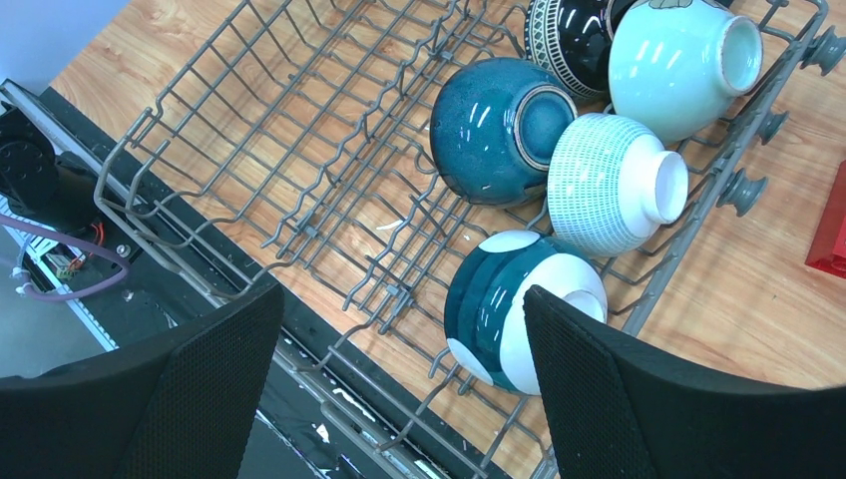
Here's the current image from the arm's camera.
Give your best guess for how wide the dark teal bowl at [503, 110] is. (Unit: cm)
9.5 cm
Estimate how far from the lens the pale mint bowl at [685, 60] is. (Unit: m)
0.296 m
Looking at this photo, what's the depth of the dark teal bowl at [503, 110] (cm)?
29.7 cm
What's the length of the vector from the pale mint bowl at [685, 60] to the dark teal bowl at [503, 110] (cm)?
13.3 cm
